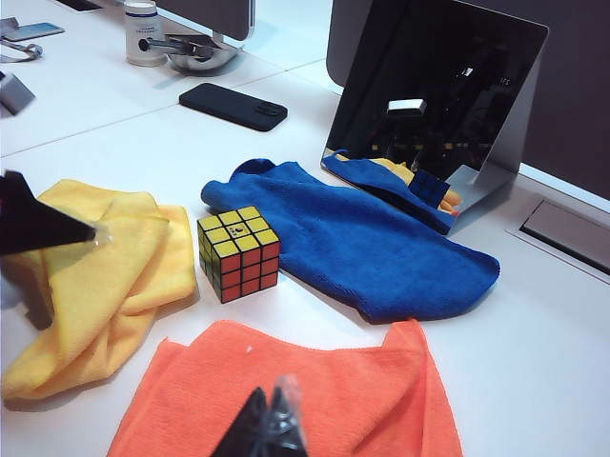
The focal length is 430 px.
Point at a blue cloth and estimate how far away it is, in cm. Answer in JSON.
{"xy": [350, 245], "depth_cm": 46.3}
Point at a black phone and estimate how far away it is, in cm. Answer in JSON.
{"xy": [254, 113], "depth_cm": 66.5}
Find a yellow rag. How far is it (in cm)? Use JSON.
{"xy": [107, 288], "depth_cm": 34.1}
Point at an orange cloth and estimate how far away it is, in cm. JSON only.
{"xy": [374, 400], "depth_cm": 29.2}
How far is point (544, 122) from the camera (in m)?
0.573
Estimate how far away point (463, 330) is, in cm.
39.8
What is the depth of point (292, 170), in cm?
55.1
